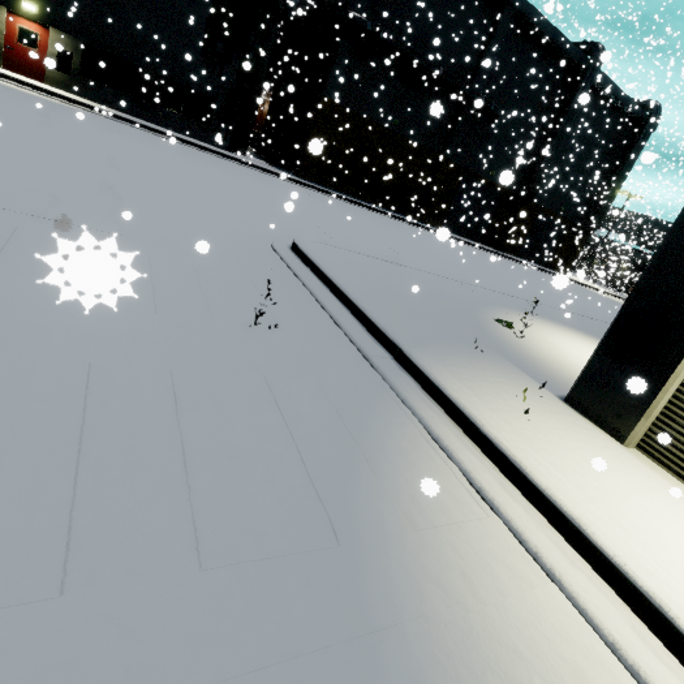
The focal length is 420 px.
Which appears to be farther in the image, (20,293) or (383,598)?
(20,293)

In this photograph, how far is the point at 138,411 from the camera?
3.10m

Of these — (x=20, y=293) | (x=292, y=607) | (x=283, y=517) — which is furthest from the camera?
(x=20, y=293)

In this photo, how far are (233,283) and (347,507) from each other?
13.2ft

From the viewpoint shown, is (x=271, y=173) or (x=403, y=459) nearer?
(x=403, y=459)

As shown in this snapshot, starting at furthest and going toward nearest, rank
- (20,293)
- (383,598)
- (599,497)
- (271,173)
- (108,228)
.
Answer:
(271,173) > (108,228) > (20,293) > (599,497) > (383,598)

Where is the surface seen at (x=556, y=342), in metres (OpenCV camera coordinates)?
(4.97, -0.01, 9.27)

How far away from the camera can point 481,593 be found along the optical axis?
2667 millimetres

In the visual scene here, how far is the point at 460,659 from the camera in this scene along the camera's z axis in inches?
87.8

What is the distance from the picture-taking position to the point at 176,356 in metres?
3.87

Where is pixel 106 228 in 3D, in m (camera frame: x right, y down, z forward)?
(-3.40, -1.66, 6.26)

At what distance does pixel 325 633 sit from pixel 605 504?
2822 millimetres

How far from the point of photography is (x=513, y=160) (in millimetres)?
32849

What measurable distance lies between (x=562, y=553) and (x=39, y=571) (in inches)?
129

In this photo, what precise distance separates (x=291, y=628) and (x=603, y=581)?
237 centimetres

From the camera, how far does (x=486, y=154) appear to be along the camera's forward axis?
103 ft

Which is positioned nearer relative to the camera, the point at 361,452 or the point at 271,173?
the point at 361,452

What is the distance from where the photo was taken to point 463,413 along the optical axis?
170 inches

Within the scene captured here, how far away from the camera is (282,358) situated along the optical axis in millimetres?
4533

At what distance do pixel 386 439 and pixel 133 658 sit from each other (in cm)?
240

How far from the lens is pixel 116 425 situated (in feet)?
9.57

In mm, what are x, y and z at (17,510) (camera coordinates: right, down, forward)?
(-1578, 818, 2199)

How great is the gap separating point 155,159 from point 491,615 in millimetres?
15111
